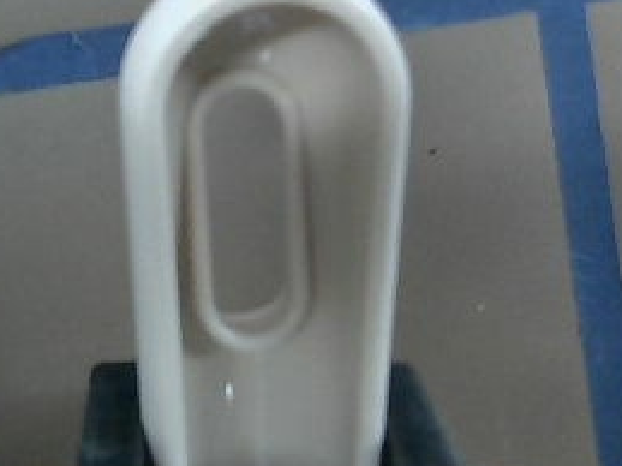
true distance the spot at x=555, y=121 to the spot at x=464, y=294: 4 cm
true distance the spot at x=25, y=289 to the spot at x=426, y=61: 9 cm
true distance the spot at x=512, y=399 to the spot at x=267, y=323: 9 cm
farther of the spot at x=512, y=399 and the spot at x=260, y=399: The spot at x=512, y=399
